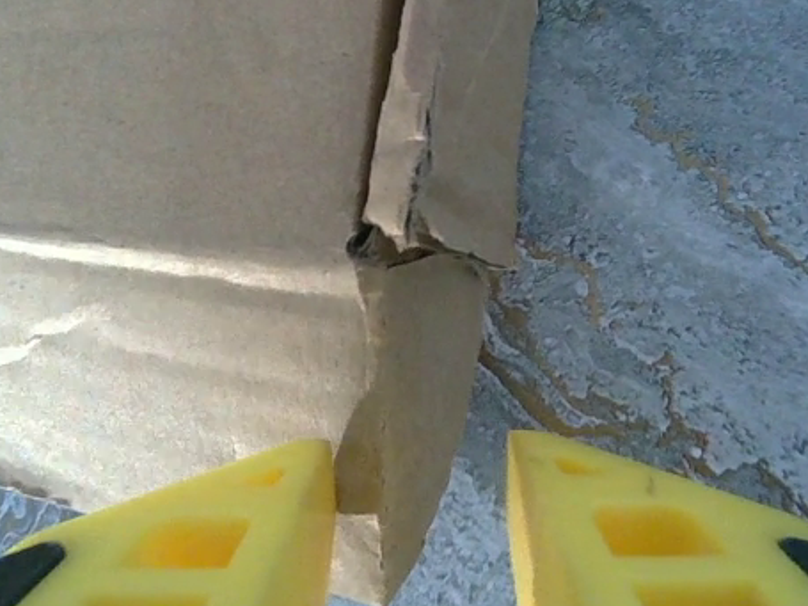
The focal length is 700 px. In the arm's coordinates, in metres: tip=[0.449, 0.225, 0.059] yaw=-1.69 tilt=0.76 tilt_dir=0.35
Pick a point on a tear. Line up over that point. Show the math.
Tear: pixel (379, 237)
Where the gripper would land: (503, 438)
Error right in the image ≈ 0.001 m
Error up in the image ≈ 0.029 m
Image right, in the arm's axes = (cos(yaw), sin(yaw)) = (cos(-1.69), sin(-1.69)) = (-0.119, -0.993)
Image up, in the arm's axes = (-sin(yaw), cos(yaw)) = (0.993, -0.119)
Move = error right × image right + error up × image up = 0.001 × (-0.119, -0.993) + 0.029 × (0.993, -0.119) = (0.029, -0.004) m
New position = tip + move = (0.449, 0.225) + (0.029, -0.004) = (0.478, 0.221) m
Length of the move = √(0.029² + (-0.004)²) = 0.029 m
Lined up before the move (within 0.02 m)? 0.029 ≥ 0.02, so no
